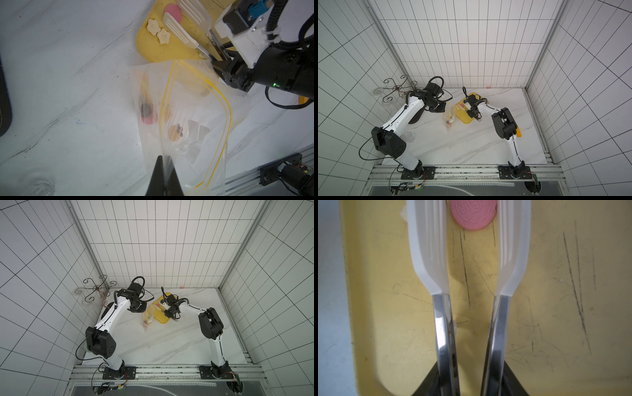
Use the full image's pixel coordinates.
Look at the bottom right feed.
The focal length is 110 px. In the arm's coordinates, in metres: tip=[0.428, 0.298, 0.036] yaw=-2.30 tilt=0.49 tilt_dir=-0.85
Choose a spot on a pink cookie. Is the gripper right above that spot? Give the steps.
Pink cookie: pixel (473, 214)
Where the gripper would land: (470, 354)
Offset right in the image: about 0.002 m
Offset up in the image: about 0.122 m
Image right, in the arm's axes = (cos(yaw), sin(yaw)) = (cos(-2.30), sin(-2.30)) = (-0.666, -0.746)
Image up, in the arm's axes = (-sin(yaw), cos(yaw)) = (0.746, -0.666)
Move = offset right * image right + offset up * image up = 0.002 * (-0.666, -0.746) + 0.122 * (0.746, -0.666) = (0.090, -0.083) m
Goal = tip + move = (0.428, 0.298) + (0.090, -0.083) = (0.518, 0.215) m
Distance to move = sqrt(0.090^2 + (-0.083)^2) = 0.122 m
Lined up (within 0.02 m)? 0.122 >= 0.02, so no
